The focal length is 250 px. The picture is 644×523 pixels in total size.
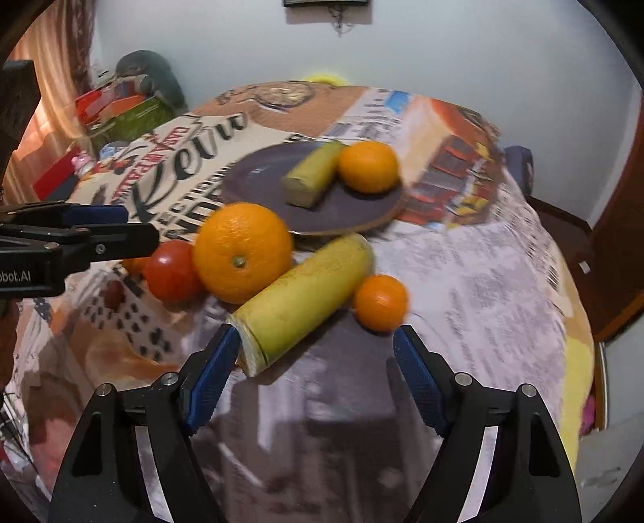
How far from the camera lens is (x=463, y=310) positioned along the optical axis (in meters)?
0.161

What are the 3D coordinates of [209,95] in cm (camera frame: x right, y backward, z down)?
(-62.7, -113.3, -102.2)

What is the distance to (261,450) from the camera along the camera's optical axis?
107 millimetres

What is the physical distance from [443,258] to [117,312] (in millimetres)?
282

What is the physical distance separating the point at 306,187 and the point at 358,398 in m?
0.170

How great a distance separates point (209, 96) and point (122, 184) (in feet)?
4.225

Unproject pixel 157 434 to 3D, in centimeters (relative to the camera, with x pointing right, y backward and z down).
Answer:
(-4.1, -4.4, 4.4)

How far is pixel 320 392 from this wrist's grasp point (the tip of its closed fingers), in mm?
37

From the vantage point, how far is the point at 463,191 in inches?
9.74

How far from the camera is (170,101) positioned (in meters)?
1.076

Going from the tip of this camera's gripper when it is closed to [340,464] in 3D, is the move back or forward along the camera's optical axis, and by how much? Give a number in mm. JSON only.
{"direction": "back", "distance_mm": 25}

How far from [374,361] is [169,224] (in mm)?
232

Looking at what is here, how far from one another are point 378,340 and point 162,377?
0.128m

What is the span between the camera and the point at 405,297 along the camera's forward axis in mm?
148

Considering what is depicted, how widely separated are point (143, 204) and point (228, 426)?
27.7 centimetres

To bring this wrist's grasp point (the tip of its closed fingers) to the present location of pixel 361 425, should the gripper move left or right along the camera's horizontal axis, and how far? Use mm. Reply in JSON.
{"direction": "right", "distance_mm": 25}

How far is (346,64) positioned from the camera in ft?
2.985

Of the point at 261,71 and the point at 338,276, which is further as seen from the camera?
the point at 261,71

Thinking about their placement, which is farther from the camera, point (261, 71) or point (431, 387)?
point (261, 71)

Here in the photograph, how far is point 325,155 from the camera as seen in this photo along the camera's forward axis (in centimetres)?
24.2

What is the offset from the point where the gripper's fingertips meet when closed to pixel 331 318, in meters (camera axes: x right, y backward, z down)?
(0.010, -0.034, -0.002)

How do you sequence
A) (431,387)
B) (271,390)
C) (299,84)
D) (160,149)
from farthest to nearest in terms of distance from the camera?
(299,84)
(160,149)
(271,390)
(431,387)

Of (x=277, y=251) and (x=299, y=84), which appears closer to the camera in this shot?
(x=277, y=251)

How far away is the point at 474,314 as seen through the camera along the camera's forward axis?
158mm

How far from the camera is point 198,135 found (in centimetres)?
31.9

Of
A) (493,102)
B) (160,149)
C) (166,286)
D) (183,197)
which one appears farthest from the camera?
(493,102)

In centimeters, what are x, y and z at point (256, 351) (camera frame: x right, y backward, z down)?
(-2.8, -11.3, 4.1)
